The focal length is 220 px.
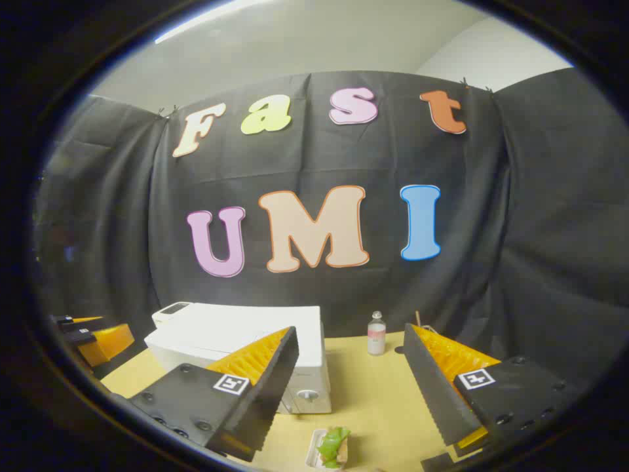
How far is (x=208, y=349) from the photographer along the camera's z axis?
338 millimetres

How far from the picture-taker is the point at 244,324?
0.46 meters

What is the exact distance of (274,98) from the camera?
69.5cm

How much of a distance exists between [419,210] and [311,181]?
15.51 inches

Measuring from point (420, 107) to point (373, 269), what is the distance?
78.0 centimetres

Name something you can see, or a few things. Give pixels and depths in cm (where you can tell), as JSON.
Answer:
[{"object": "small white tray", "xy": [315, 452]}, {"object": "bottle", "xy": [376, 333], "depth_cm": 59.1}, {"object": "round knob", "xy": [307, 394], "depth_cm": 30.1}, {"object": "table", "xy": [379, 393], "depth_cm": 40.3}, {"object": "oven", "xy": [242, 341], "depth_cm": 38.5}]

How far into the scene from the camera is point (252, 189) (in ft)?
2.38

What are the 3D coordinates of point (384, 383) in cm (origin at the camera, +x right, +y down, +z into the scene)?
(18.2, 48.8, 43.8)

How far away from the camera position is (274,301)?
2.470ft

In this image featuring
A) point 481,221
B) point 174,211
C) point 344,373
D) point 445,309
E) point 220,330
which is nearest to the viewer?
point 220,330

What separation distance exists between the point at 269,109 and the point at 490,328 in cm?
146.0

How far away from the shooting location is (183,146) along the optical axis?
74.6 centimetres

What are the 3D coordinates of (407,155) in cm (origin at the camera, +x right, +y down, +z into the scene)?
(32.3, -33.5, 64.8)

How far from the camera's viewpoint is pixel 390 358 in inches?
22.10

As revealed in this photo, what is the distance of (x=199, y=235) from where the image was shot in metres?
0.77

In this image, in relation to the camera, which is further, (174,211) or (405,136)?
(174,211)

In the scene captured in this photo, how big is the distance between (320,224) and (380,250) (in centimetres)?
23.1

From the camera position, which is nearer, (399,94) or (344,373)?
(344,373)
